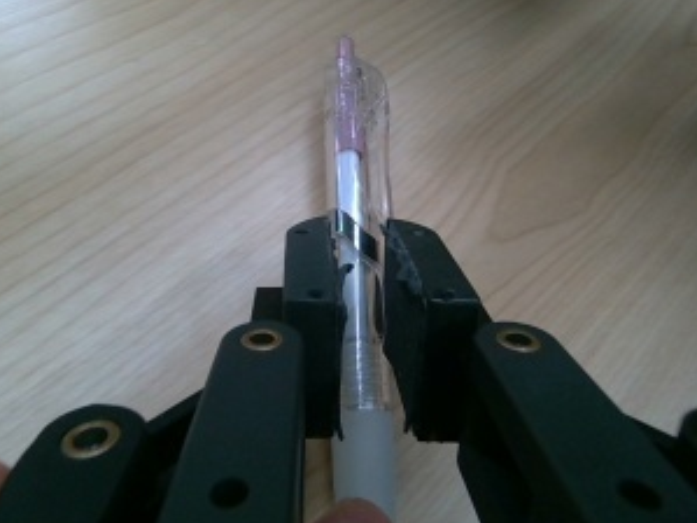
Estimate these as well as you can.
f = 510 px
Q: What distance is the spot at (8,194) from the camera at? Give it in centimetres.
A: 11
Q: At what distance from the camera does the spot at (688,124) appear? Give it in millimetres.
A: 175
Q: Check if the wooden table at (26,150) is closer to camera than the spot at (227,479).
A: Nope
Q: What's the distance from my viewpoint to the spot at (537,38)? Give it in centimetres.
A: 18
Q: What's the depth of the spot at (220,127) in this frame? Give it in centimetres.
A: 13
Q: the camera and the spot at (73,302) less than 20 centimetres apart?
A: Yep
